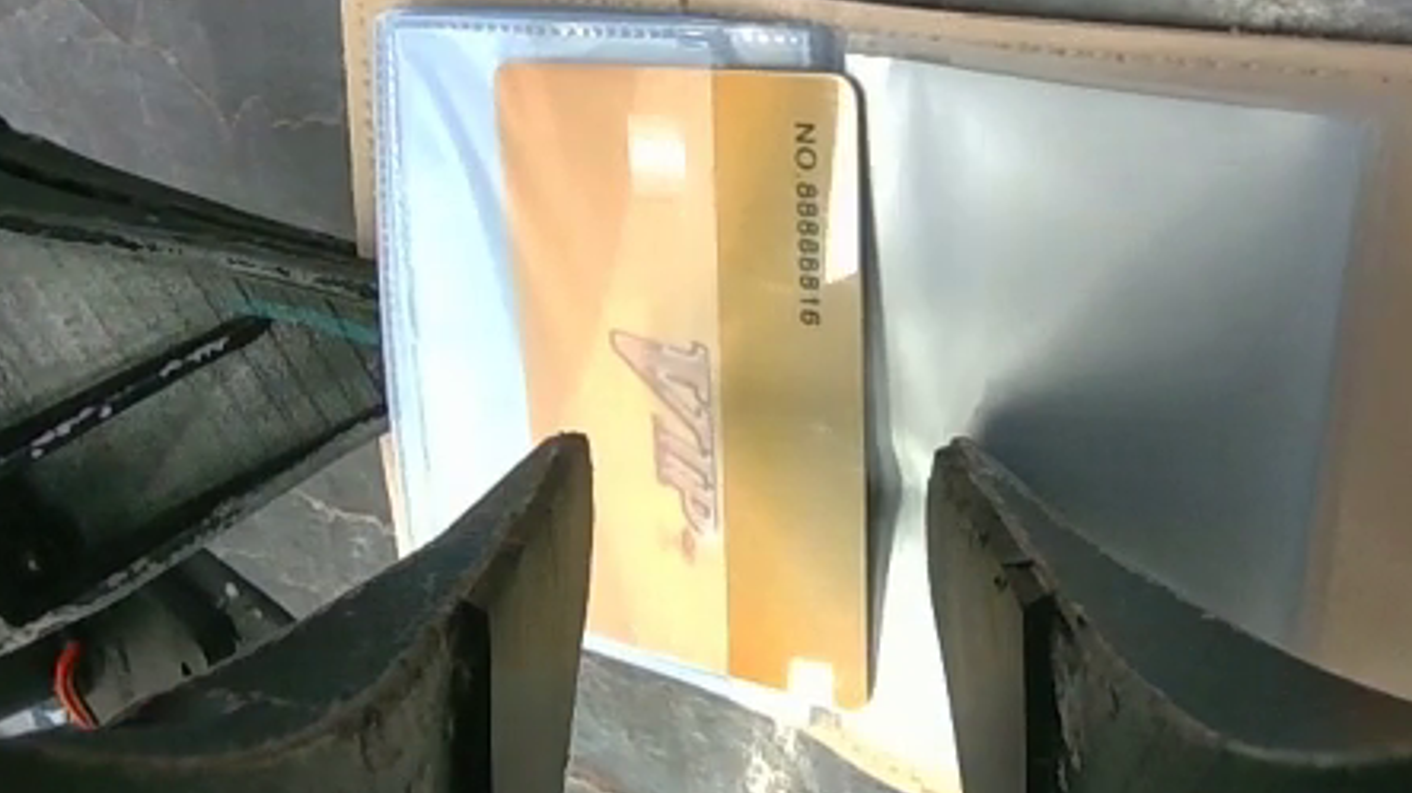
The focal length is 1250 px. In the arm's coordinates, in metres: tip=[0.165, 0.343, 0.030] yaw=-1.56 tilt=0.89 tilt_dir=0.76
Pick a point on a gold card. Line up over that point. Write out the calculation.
Gold card: at (677, 199)
Spot straight below the gripper: (816, 442)
Offset right in the picture ≈ -0.019 m
Offset up in the picture ≈ 0.029 m
Picture right, in the arm's axes = (cos(yaw), sin(yaw)) = (cos(-1.56), sin(-1.56)) = (0.011, -1.000)
Picture up, in the arm's axes = (-sin(yaw), cos(yaw)) = (1.000, 0.011)
Move = offset right * picture right + offset up * picture up = -0.019 * (0.011, -1.000) + 0.029 * (1.000, 0.011) = (0.029, 0.019) m
Target = tip + move = (0.165, 0.343) + (0.029, 0.019) = (0.194, 0.362) m
Length of the move = sqrt(0.029^2 + 0.019^2) = 0.035 m
Lined up to begin with (within 0.02 m)? 0.035 >= 0.02, so no
